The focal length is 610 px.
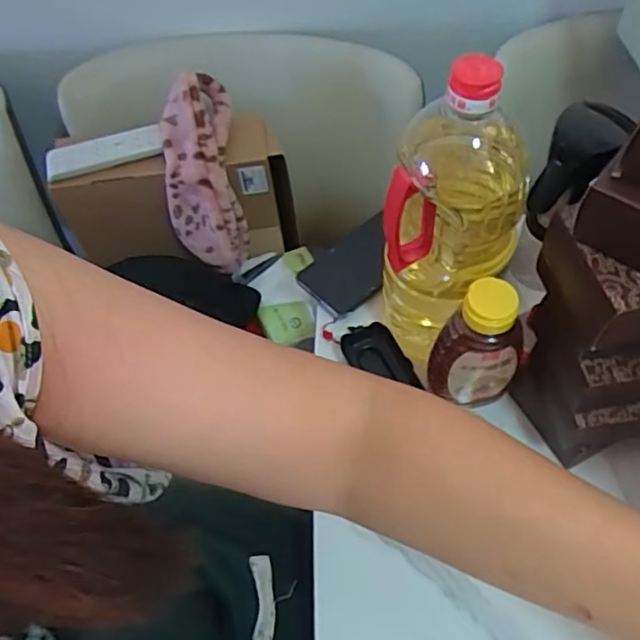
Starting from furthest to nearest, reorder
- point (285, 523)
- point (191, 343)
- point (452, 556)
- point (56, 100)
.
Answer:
point (56, 100)
point (285, 523)
point (452, 556)
point (191, 343)

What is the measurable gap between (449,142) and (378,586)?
1.183 feet

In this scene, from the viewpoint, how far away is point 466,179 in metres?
0.51

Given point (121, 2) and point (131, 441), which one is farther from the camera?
point (121, 2)

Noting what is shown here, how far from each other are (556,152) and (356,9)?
1.457 ft

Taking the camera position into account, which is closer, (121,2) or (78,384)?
(78,384)

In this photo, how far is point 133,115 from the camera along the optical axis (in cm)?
76.9

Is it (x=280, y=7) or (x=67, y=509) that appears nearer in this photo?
(x=67, y=509)

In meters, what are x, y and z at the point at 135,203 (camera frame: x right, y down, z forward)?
(-0.218, -0.138, 0.724)

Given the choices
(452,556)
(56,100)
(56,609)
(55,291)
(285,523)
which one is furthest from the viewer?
(56,100)

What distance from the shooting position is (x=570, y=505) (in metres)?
0.29

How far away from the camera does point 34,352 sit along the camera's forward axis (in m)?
0.25

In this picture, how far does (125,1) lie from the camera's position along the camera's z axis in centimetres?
81.8

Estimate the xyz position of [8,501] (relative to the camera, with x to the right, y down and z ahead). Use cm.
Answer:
(-11.7, 6.8, 22.9)

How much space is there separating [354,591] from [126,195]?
19.67 inches

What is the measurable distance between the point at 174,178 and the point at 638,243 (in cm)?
49.6

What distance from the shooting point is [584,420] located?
46.9 cm

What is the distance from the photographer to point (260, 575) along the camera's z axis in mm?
510

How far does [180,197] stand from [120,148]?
92 millimetres

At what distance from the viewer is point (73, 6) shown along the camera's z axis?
85.6 cm

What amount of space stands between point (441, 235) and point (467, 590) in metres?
0.29

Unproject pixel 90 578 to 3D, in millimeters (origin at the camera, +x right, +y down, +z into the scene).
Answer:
(-93, 104, 247)

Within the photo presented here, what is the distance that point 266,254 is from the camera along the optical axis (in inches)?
31.67
